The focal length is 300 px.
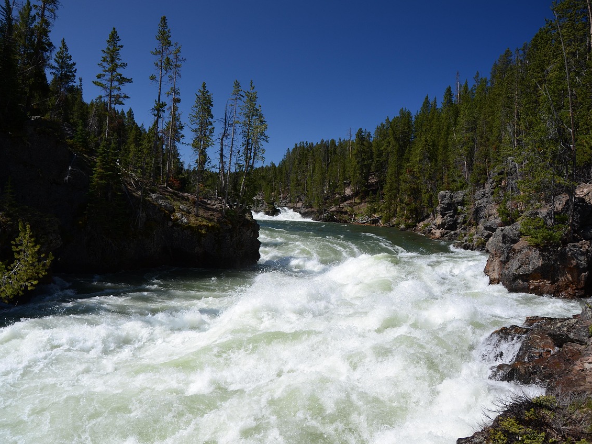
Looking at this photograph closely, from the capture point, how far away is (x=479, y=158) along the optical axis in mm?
44499

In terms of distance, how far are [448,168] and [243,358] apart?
181 ft

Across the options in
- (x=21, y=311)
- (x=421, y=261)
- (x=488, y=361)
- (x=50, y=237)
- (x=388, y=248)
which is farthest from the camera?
(x=388, y=248)

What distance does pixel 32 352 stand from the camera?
847 centimetres

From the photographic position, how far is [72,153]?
1870 centimetres

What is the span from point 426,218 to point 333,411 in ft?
169

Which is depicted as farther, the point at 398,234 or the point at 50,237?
the point at 398,234

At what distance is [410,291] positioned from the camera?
15.2 m

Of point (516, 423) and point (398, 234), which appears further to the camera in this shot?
point (398, 234)

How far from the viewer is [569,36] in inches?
882

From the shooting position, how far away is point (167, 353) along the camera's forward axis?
9.17m

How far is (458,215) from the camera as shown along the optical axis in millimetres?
41891

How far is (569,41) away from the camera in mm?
23791

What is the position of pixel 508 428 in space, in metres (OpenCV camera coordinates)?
(3.69, 3.59, 5.31)

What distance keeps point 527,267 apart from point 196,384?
16356mm

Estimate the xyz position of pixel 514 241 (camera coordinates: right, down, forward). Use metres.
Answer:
(12.36, 1.08, 17.34)

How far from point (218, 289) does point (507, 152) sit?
2286cm

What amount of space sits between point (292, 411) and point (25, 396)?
6192 mm

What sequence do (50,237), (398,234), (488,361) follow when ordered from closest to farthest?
(488,361) → (50,237) → (398,234)

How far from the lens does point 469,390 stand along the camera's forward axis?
7363 millimetres

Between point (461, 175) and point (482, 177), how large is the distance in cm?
722

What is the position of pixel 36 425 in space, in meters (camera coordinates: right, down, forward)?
(-5.33, 4.17, 6.11)

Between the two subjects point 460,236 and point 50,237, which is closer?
point 50,237
